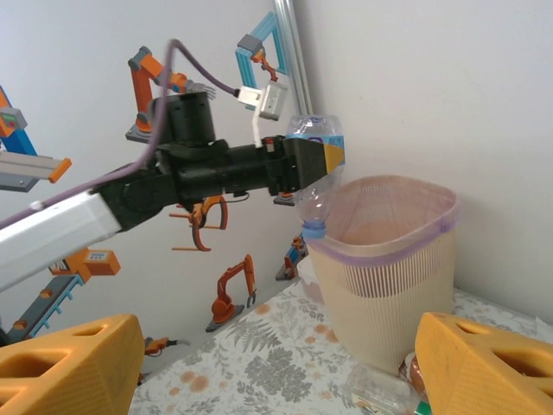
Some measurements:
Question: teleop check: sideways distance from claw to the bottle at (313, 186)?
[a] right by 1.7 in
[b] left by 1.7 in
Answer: [a] right by 1.7 in

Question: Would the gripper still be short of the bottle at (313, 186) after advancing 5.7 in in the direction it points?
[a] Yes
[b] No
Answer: [a] Yes

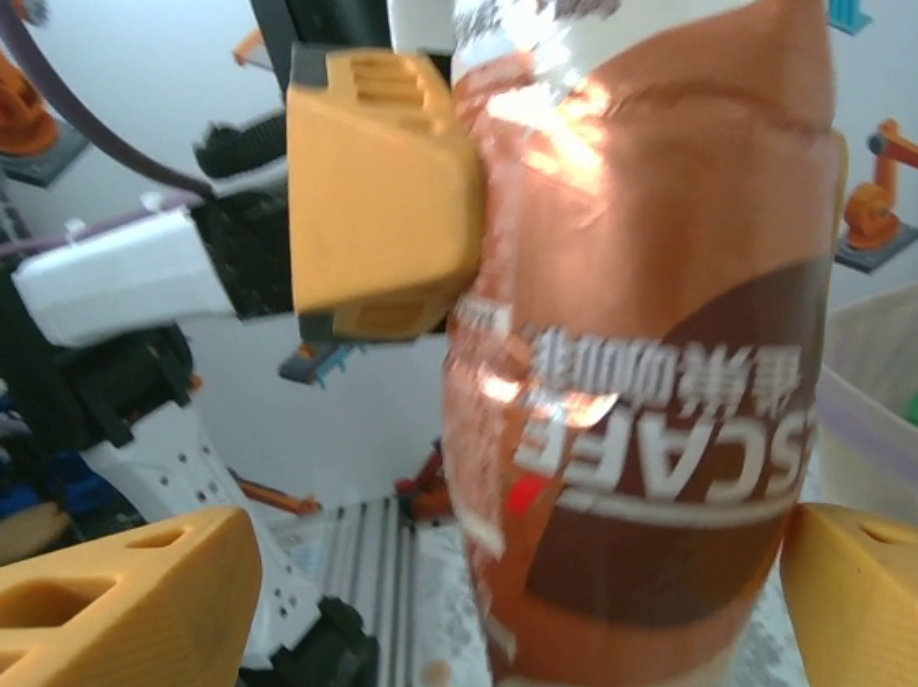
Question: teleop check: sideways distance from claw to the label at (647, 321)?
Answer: right by 0.5 in

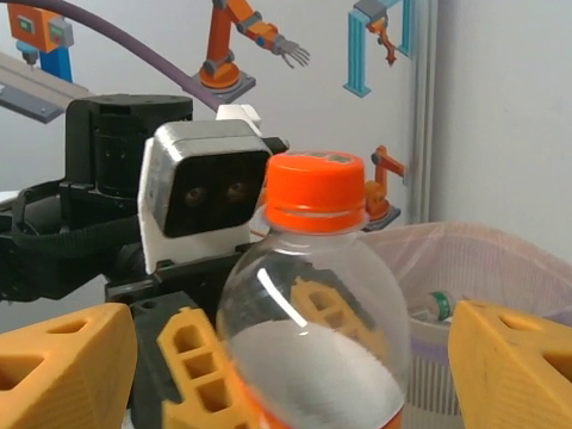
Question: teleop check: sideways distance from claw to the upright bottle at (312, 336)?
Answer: right by 0.2 in

